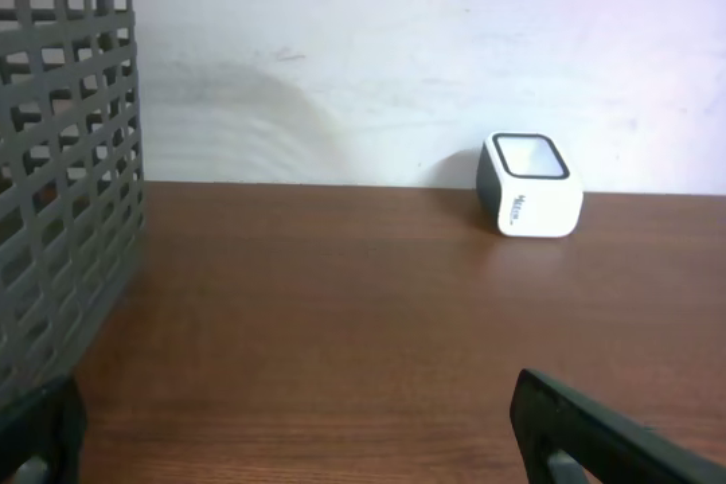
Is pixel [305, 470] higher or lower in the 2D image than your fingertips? In the 2D image, pixel [305, 470] appears lower than the fingertips.
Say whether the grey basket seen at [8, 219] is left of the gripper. yes
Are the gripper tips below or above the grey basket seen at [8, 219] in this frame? The gripper tips appear below the grey basket seen at [8, 219] in the frame.
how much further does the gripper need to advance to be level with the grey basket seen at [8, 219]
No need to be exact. I'd say 0.14 m.
